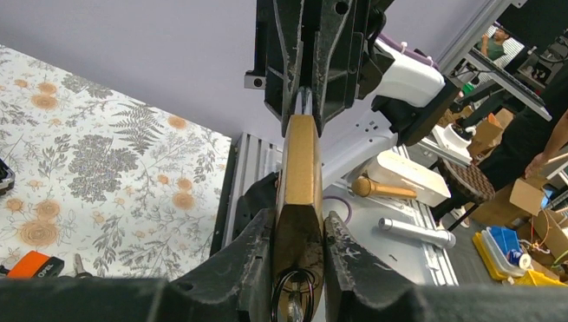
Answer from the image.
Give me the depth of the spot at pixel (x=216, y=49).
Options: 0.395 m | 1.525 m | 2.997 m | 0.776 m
0.776 m
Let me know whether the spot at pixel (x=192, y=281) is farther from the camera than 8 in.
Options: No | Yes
No
